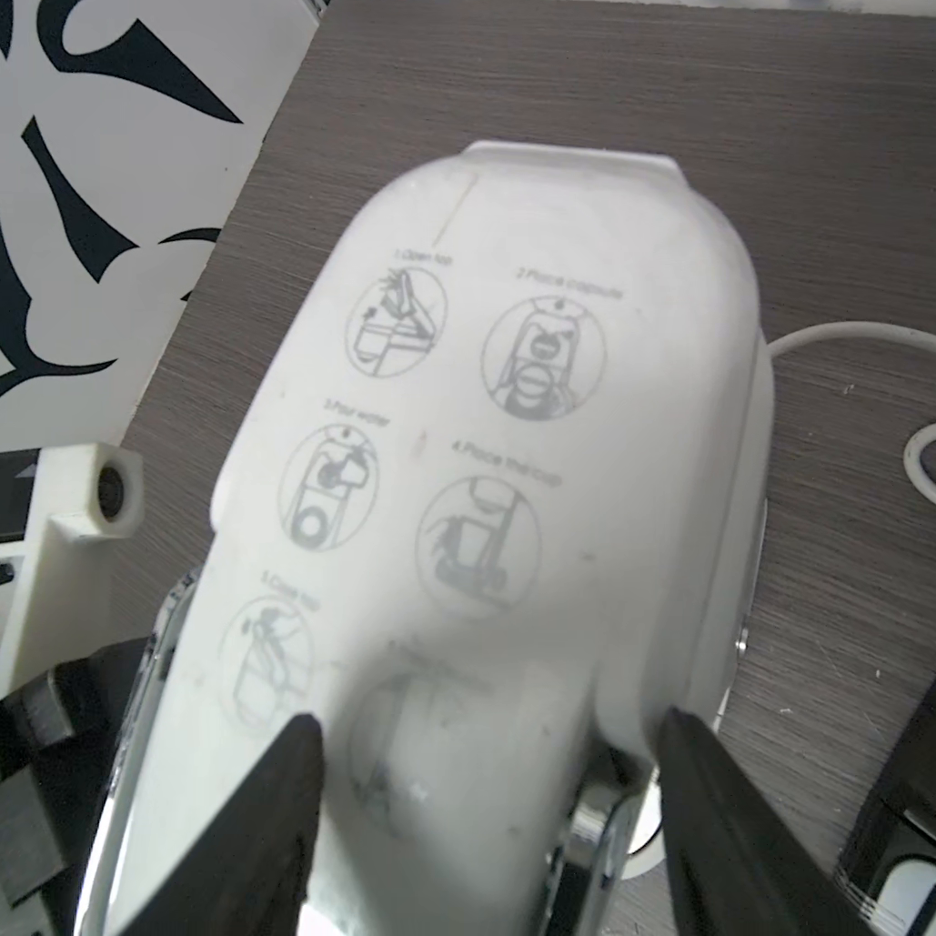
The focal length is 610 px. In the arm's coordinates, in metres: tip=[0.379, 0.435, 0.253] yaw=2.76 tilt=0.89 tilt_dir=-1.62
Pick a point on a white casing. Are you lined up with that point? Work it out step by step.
White casing: at (491, 627)
Going straight down, the gripper lands at: (508, 744)
Gap right in the image ≈ -0.001 m
Gap up in the image ≈ 0.016 m
Image right, in the arm's axes = (cos(yaw), sin(yaw)) = (cos(2.76), sin(2.76)) = (-0.928, 0.372)
Image up, in the arm's axes = (-sin(yaw), cos(yaw)) = (-0.372, -0.928)
Move = gap right × image right + gap up × image up = -0.001 × (-0.928, 0.372) + 0.016 × (-0.372, -0.928) = (-0.005, -0.015) m
Target = tip + move = (0.379, 0.435) + (-0.005, -0.015) = (0.374, 0.420) m
Distance to move = √((-0.005)² + (-0.015)²) = 0.016 m
Lined up (within 0.02 m)? 0.016 < 0.02, so yes
